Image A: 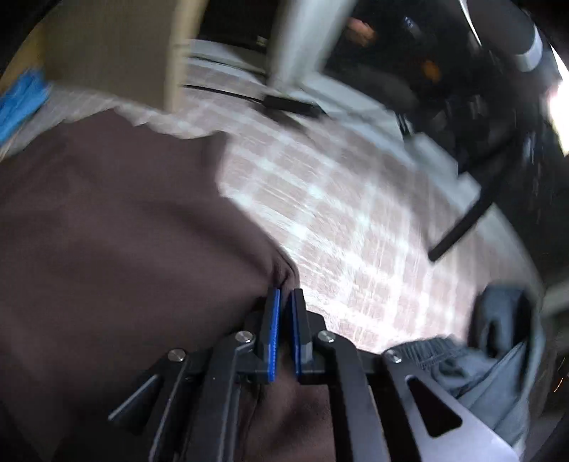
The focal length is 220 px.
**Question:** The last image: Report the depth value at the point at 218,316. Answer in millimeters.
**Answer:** 118 mm

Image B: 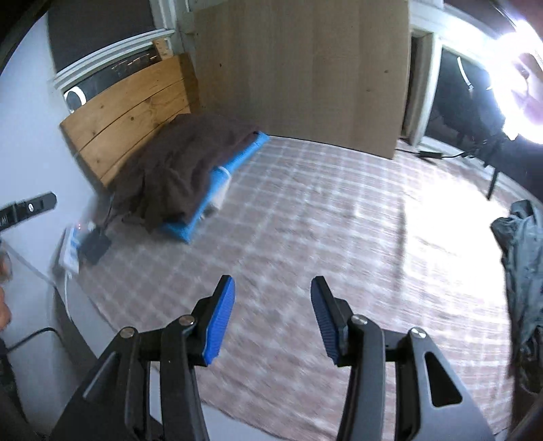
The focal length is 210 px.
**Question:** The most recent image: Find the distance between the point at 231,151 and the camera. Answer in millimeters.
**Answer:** 343 mm

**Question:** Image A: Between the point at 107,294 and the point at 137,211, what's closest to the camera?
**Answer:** The point at 107,294

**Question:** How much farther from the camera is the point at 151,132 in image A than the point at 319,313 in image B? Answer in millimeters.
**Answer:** 64 mm

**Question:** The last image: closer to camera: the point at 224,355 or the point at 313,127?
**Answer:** The point at 224,355

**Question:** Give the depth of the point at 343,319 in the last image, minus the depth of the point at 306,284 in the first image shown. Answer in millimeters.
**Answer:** -77 mm

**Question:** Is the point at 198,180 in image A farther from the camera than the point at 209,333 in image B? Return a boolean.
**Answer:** True

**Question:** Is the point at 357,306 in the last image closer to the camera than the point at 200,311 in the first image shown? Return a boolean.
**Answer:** False

